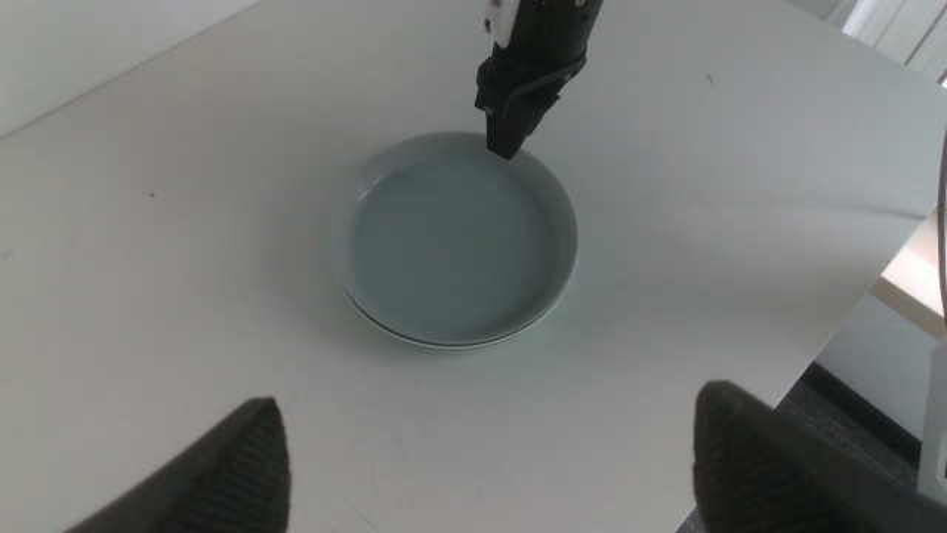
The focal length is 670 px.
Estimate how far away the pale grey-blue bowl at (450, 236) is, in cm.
52.8
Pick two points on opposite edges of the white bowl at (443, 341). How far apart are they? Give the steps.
Physical size: about 18.7 cm
Opposite edges: (345, 200), (565, 285)
Apparent size = sqrt((565 - 345)^2 + (285 - 200)^2) = 236 px
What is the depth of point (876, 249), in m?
0.542
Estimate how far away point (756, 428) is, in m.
0.097
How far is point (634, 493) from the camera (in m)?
0.432
